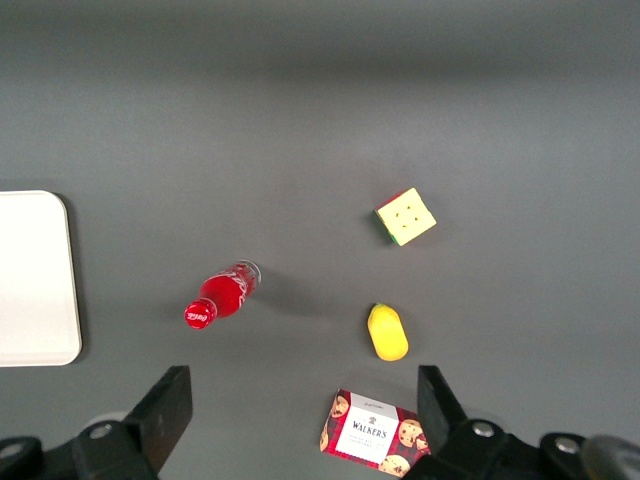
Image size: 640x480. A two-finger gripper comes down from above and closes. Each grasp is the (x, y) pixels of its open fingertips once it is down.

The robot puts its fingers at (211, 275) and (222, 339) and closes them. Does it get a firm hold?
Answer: Yes

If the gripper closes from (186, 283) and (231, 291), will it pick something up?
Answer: No

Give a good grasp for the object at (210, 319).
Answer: [[199, 284], [215, 332]]

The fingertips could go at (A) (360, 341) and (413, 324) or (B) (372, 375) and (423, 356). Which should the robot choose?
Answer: A

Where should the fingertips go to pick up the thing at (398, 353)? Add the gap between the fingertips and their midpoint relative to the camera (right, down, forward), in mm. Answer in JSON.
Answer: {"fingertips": [[364, 337], [407, 322]], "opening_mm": 65, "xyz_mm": [87, 128, 551]}

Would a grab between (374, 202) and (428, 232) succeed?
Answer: Yes

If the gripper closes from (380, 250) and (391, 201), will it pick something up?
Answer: No

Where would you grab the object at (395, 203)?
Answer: [[378, 232], [425, 200]]

